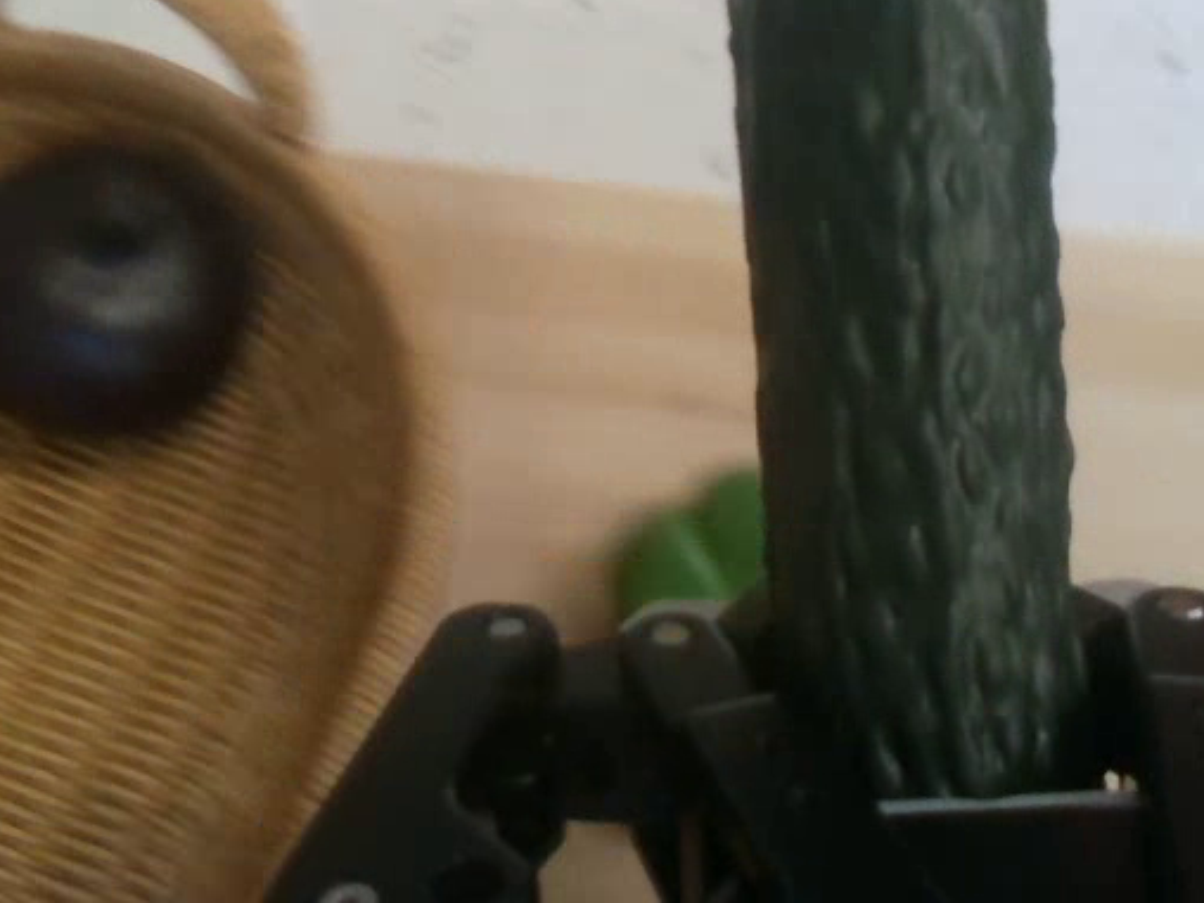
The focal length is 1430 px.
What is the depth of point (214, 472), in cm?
39.4
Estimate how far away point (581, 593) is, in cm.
37.0
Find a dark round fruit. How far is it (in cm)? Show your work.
Pixel: (95, 276)
Endpoints: (97, 145), (97, 432)
Size in pixels = 432 - 145 = 287 px
True size ≈ 7.6 cm
Distance = focal length * true size / size in pixels = 1430 * 7.6 / 287 = 37.9 cm
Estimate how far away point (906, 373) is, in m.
0.128
